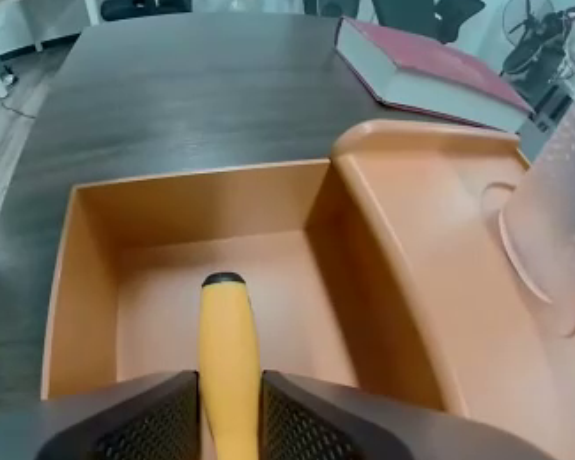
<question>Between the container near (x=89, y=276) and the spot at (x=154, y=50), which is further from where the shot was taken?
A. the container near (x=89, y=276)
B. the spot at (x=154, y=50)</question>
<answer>B. the spot at (x=154, y=50)</answer>
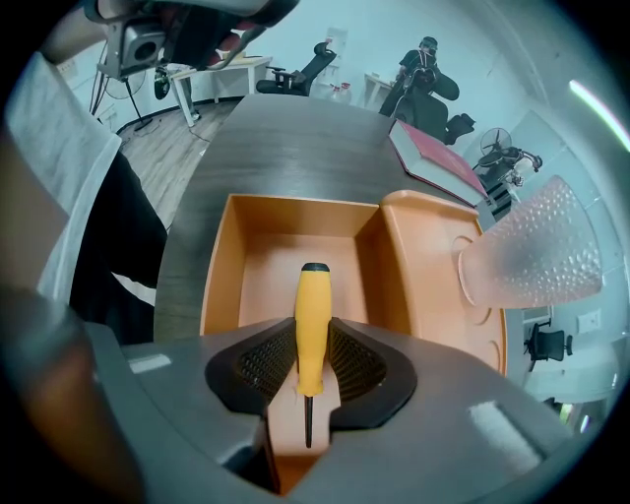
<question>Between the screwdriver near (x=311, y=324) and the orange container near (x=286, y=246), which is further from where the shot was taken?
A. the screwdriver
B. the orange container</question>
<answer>B. the orange container</answer>
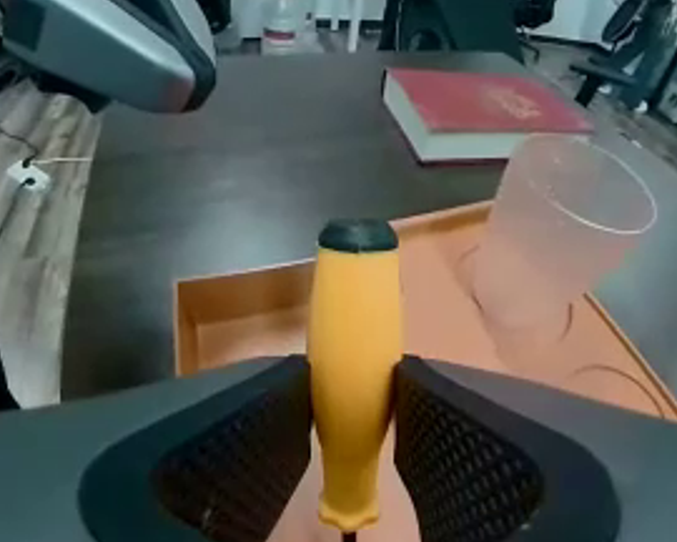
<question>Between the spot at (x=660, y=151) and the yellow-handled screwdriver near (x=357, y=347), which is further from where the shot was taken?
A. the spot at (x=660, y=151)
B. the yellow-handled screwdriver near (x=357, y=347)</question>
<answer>A. the spot at (x=660, y=151)</answer>
